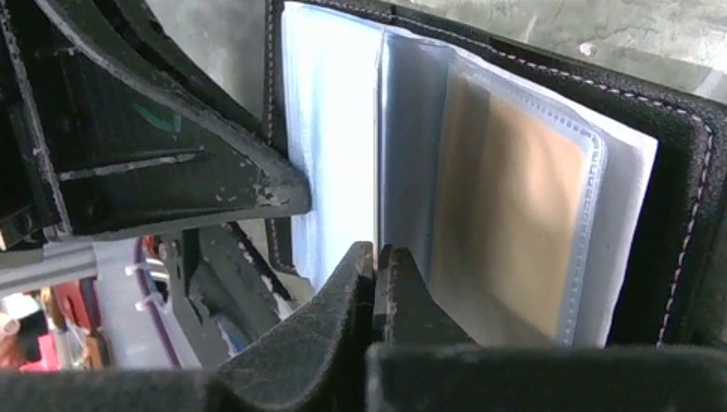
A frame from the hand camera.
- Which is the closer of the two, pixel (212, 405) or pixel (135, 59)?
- Pixel (212, 405).
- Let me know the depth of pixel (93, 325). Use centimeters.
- Around 83 cm.
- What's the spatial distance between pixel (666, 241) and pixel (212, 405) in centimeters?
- Around 9 cm.
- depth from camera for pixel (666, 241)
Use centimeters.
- Around 11 cm.
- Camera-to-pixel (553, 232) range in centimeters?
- Around 13 cm.
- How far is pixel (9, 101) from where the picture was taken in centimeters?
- Around 20 cm.
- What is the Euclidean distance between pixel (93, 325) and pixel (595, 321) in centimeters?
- Around 81 cm.
